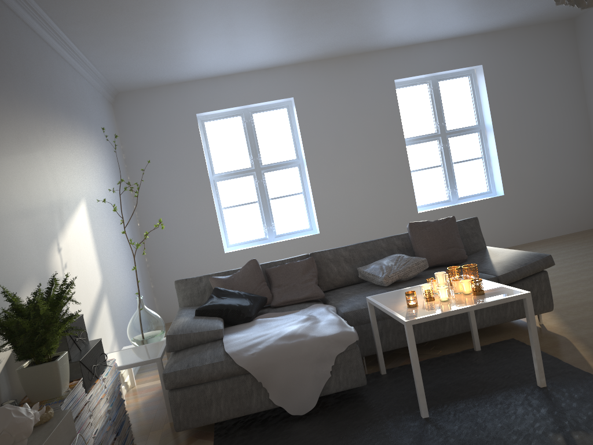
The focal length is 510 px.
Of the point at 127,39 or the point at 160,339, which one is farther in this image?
the point at 127,39

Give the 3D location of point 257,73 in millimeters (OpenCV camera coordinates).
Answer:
(-475, -1905, 6246)

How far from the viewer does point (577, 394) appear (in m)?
2.49

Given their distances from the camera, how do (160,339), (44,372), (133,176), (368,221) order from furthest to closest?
(368,221)
(133,176)
(160,339)
(44,372)

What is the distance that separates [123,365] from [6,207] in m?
1.15

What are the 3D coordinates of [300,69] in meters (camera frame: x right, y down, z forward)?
(0.05, -1.98, 6.31)

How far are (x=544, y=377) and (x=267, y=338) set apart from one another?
4.84ft

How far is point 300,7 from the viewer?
14.5 ft

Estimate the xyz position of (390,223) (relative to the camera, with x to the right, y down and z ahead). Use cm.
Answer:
(119, -9, 655)

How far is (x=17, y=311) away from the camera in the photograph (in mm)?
2107

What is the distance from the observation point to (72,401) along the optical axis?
214 centimetres

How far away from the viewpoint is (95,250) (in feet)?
13.1

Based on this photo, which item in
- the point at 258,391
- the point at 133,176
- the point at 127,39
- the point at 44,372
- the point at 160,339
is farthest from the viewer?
the point at 133,176

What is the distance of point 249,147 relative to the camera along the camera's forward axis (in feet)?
21.3

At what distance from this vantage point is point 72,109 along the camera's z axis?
164 inches

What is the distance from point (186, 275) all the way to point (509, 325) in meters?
3.83

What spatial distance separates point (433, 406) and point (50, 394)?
182cm

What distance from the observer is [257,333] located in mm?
3062

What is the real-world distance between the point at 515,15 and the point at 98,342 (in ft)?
19.2

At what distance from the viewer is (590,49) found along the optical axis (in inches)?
260

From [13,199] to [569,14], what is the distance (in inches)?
267

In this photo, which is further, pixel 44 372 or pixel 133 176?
pixel 133 176

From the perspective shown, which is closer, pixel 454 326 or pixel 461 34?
pixel 454 326
